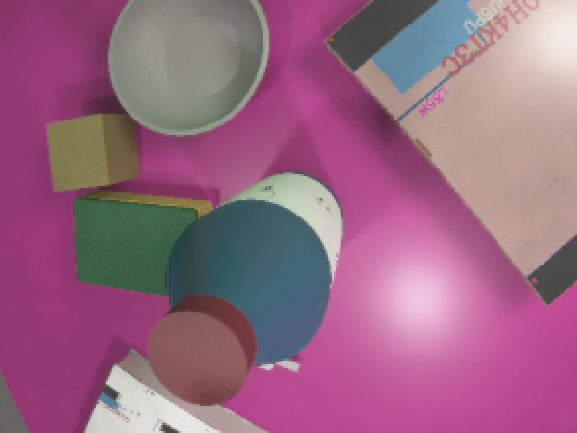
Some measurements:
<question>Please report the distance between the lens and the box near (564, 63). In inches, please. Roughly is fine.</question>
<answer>That's 9 in.</answer>
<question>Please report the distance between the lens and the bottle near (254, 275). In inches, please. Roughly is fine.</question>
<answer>That's 6 in.</answer>
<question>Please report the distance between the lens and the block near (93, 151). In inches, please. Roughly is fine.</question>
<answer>That's 11 in.</answer>
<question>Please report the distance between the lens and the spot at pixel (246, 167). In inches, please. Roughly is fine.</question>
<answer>That's 12 in.</answer>
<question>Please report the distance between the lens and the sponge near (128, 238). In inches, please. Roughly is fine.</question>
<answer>That's 12 in.</answer>
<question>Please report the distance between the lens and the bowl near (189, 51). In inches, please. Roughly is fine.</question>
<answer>That's 12 in.</answer>
